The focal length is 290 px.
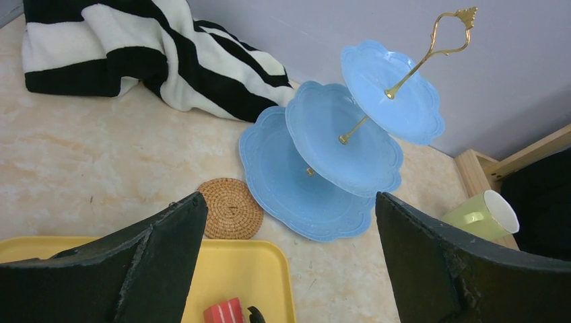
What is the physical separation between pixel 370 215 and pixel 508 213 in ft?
0.86

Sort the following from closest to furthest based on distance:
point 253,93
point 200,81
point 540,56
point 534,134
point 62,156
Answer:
point 62,156 → point 200,81 → point 253,93 → point 540,56 → point 534,134

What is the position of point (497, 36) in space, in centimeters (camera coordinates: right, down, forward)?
(40.4, -24.3, 55.9)

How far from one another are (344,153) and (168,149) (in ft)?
0.82

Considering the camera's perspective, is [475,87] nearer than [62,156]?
No

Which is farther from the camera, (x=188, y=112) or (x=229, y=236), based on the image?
(x=188, y=112)

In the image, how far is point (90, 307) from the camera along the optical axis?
6.4cm

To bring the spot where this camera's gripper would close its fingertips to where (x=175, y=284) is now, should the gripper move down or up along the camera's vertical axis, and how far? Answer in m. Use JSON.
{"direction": "down", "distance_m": 0.027}

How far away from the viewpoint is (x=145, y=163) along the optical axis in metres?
0.38

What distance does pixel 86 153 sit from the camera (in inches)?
14.02

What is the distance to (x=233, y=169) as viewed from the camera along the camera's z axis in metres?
0.44

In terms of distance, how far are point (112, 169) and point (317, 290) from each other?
31.0cm

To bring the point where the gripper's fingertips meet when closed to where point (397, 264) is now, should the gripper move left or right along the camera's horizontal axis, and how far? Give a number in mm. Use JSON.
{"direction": "right", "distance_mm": 44}

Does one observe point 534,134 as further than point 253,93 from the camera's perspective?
Yes

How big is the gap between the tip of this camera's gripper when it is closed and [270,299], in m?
0.26

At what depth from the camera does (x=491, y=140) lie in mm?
759

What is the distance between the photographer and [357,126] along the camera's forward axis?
1.469ft

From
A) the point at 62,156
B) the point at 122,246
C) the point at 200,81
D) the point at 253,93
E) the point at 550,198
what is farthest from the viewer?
the point at 550,198

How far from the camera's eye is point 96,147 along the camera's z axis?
36.7cm

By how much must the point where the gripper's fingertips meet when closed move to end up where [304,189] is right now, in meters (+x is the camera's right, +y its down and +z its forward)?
(0.023, 0.026, 0.327)

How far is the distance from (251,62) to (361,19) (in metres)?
0.23

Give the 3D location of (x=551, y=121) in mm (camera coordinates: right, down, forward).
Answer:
(634, -97, 698)

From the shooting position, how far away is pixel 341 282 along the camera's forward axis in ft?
1.38

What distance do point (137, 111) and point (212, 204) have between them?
0.586 ft

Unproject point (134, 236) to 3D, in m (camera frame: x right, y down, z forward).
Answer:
(-0.047, 0.023, 0.088)

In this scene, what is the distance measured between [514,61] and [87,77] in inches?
30.01

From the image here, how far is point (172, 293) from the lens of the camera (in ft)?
0.35
